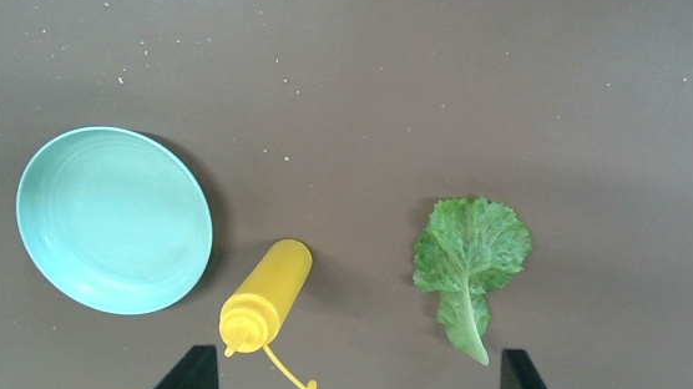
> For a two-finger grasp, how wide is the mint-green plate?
Somewhere near 7.7 inches.
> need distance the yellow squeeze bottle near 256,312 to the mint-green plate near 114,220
About 9.8 inches, straight-line.
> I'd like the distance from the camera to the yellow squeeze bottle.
About 13.9 inches.
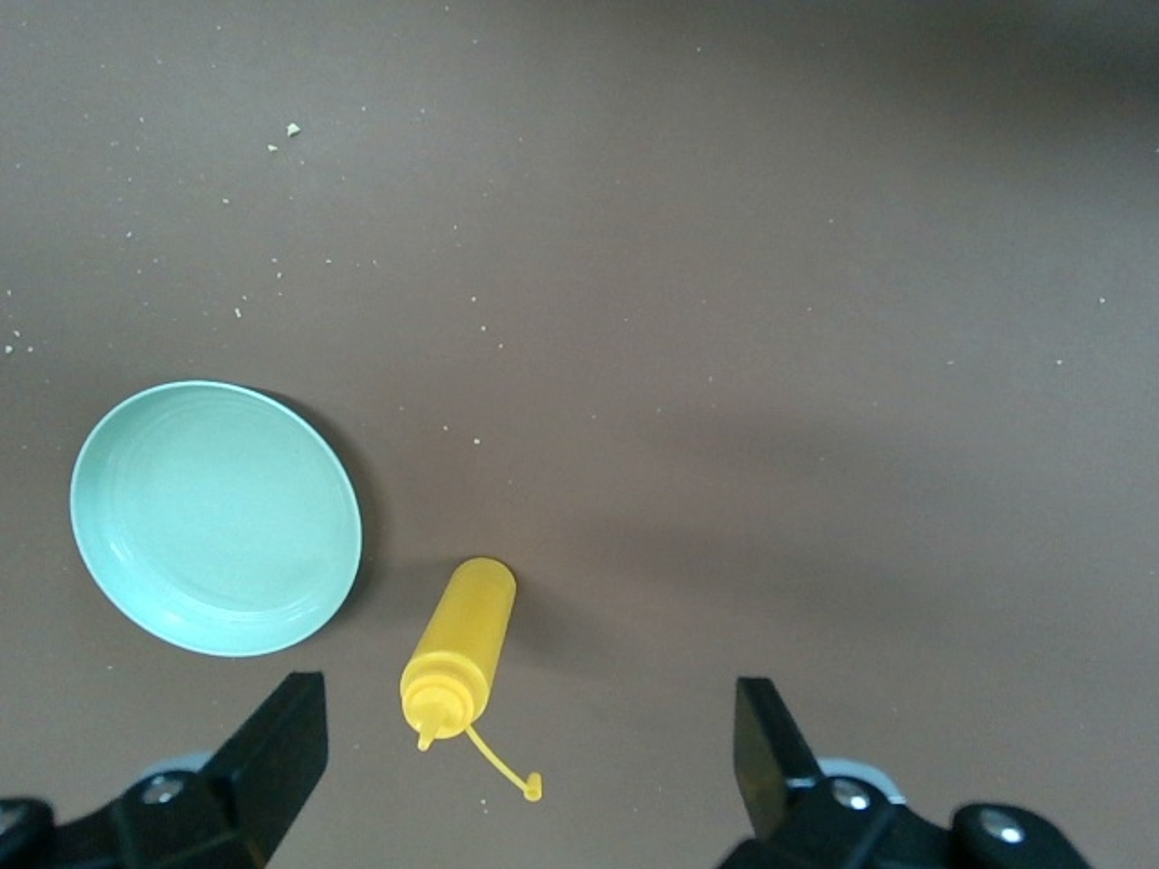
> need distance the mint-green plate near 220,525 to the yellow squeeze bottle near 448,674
About 9.5 inches, straight-line.
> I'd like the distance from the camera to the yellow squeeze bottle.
About 14.0 inches.
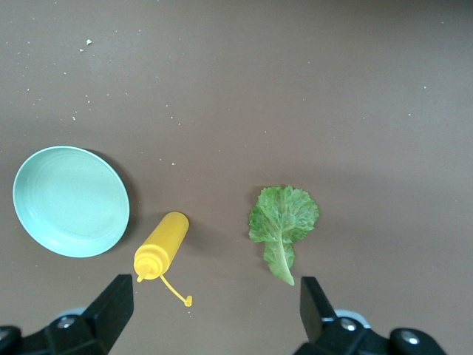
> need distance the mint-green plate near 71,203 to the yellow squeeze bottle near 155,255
About 9.8 inches, straight-line.
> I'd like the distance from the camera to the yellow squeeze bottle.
About 13.9 inches.
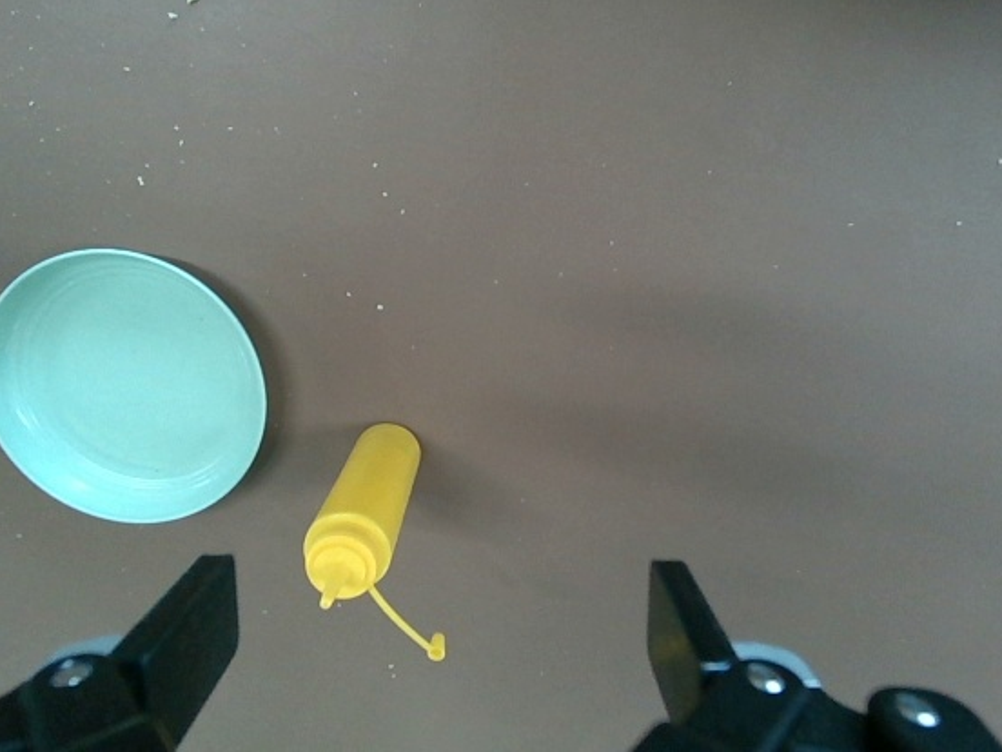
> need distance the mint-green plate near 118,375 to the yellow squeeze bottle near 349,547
About 9.8 inches, straight-line.
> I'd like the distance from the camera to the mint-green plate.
About 19.4 inches.
